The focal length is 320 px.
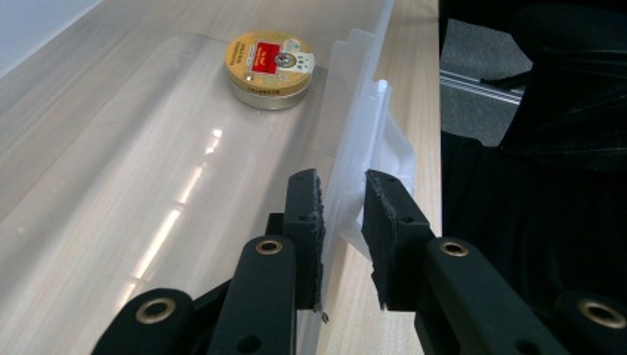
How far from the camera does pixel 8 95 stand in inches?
9.18

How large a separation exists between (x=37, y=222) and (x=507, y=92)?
1.531 m

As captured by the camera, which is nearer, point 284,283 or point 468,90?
point 284,283

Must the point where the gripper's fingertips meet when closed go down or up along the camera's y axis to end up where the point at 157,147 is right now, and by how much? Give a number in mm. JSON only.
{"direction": "up", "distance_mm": 29}

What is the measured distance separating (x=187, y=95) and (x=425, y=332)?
24.5 centimetres

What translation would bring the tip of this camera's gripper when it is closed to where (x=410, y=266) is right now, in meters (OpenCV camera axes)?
(0.014, 0.014, -0.037)

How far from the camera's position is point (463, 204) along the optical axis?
33.0 centimetres

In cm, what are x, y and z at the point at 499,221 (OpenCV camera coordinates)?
(18.2, 4.3, 31.4)

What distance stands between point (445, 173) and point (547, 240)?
0.362ft

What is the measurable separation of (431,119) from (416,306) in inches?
9.03

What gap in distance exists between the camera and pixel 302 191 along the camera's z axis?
0.305 feet

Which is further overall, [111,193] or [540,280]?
[540,280]

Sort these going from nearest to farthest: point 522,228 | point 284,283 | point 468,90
point 284,283 < point 522,228 < point 468,90

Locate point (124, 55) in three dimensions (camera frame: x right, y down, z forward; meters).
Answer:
(-0.160, -0.104, 0.271)

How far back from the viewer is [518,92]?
1.325 metres

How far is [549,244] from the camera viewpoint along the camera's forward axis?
0.949 feet

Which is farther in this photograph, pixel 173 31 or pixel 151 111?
pixel 173 31

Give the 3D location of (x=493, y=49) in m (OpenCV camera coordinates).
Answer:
(0.816, -0.583, 1.450)

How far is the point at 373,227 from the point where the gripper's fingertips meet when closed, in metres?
0.024

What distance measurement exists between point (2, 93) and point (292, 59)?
21.3cm

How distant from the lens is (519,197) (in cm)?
32.3

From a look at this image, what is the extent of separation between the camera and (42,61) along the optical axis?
10.05 inches

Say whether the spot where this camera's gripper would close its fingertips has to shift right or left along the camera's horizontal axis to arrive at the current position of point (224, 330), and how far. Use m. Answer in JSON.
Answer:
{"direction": "left", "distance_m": 0.024}

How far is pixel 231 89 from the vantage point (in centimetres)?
26.5

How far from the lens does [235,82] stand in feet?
0.783

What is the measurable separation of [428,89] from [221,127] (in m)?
0.190

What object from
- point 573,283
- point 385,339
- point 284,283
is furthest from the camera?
point 573,283
